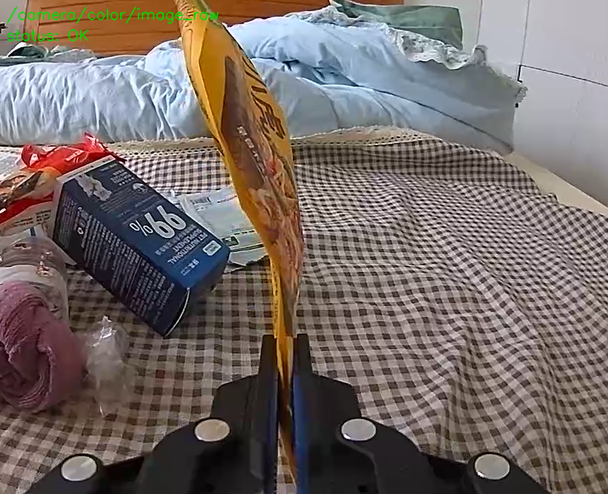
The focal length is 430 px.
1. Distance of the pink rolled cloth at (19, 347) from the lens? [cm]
19.0
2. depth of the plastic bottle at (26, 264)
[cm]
25.1
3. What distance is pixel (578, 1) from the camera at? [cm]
113.0
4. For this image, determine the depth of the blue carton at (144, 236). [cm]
27.8
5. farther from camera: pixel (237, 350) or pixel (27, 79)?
pixel (27, 79)
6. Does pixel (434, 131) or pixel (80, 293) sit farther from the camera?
pixel (434, 131)
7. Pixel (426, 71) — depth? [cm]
68.6
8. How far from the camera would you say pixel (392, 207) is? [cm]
55.5
